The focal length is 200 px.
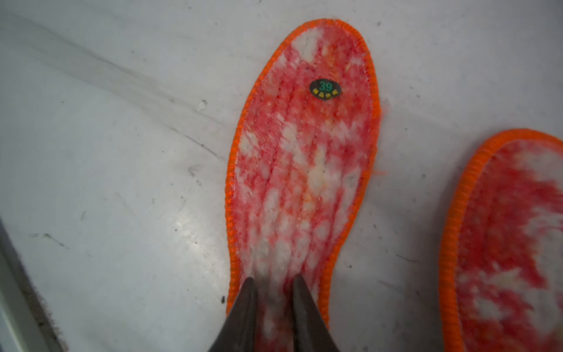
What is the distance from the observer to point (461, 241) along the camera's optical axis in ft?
0.31

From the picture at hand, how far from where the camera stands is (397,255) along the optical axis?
0.10 metres

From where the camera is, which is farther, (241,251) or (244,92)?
(244,92)

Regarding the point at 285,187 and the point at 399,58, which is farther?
the point at 399,58

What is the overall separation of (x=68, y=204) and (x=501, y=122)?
0.26m

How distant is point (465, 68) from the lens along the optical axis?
0.12m

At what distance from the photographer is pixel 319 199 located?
0.327 ft

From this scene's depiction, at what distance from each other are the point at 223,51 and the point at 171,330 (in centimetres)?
15.5

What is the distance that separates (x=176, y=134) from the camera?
0.398ft

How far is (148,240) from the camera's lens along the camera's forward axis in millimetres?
111

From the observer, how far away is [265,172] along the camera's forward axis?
0.335ft

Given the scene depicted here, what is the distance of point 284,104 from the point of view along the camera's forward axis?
0.11m

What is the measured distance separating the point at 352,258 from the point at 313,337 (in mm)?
52

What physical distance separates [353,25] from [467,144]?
0.311 feet

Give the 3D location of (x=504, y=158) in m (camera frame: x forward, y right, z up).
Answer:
(0.101, 0.118, 0.008)

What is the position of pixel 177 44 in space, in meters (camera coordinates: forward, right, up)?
(0.133, -0.065, 0.083)
